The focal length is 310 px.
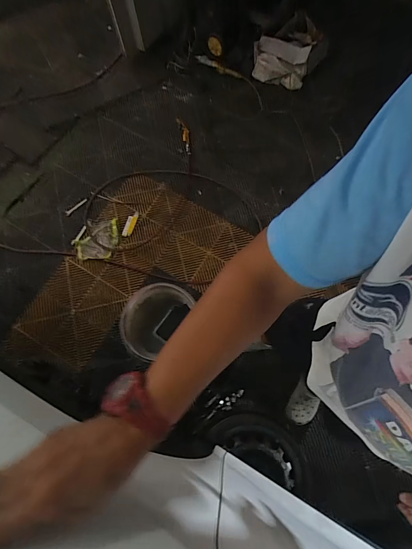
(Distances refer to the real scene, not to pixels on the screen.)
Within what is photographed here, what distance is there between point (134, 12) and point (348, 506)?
96.07 inches

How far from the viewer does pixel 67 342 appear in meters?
1.421

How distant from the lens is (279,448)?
40.11 inches

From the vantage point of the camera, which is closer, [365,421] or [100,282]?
[365,421]

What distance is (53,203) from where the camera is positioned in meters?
1.614

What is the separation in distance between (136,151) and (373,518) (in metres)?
1.988

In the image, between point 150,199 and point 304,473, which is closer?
point 304,473

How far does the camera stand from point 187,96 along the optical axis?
1.738 metres

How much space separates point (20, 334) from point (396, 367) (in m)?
1.531

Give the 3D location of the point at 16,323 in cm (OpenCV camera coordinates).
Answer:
(-87.5, 23.0, 144.3)

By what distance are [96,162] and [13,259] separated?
659mm

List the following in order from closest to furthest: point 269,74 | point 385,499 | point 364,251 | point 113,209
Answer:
point 364,251 → point 385,499 → point 113,209 → point 269,74

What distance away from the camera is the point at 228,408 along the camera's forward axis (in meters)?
1.302

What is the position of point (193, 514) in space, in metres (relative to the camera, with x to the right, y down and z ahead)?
(-0.017, 0.339, 0.422)

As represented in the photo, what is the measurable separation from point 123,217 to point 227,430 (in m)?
1.113

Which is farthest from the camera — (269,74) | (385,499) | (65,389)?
(269,74)

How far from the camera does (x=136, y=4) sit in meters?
1.498

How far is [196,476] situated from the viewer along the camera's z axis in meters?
0.545

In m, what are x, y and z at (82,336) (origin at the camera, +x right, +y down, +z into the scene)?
(-0.572, 0.291, 1.439)

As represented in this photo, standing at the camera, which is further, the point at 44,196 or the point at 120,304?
the point at 44,196

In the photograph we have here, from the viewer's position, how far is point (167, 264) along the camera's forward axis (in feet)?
5.037

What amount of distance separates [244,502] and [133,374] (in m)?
0.423

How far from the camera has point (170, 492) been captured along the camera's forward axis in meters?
0.439
